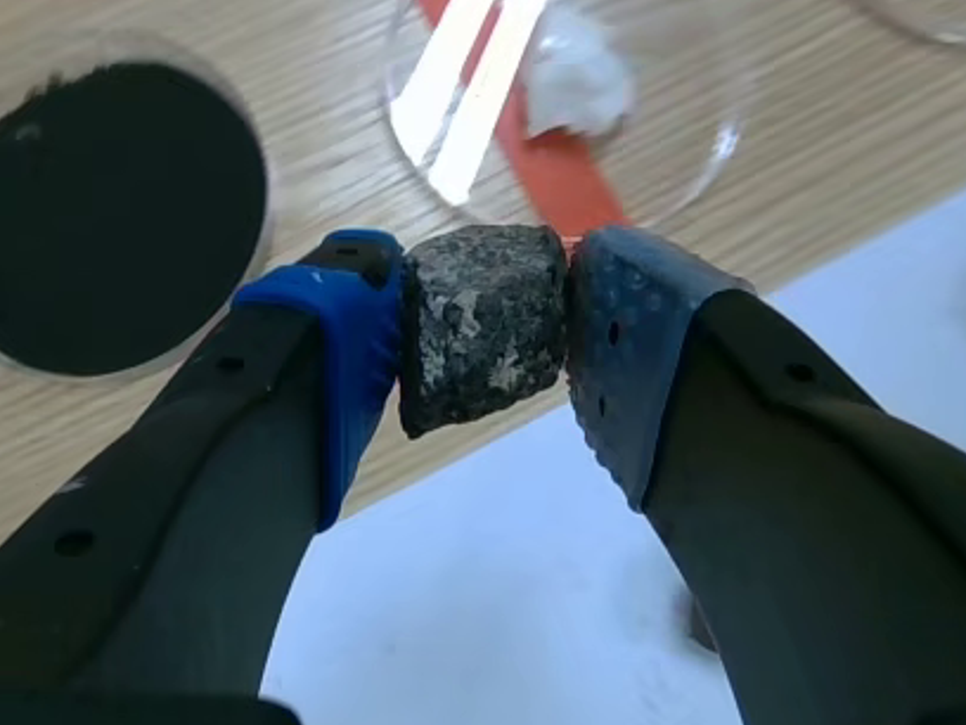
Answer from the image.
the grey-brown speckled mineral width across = 2.6 centimeters
